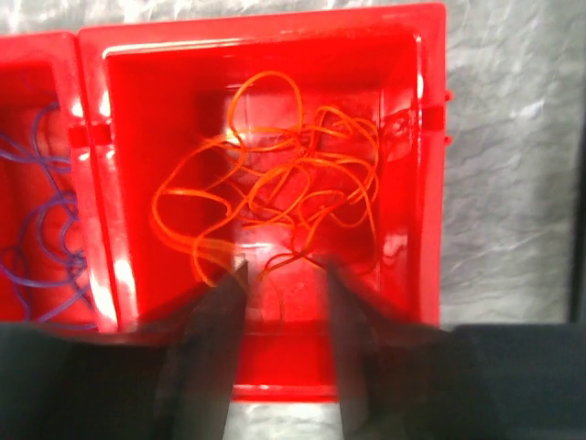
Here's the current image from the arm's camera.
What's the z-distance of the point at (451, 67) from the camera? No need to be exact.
Close to 7 inches.

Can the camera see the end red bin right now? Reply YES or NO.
YES

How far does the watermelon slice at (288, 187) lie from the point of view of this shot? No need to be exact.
I can't answer that: there isn't a watermelon slice in the photo.

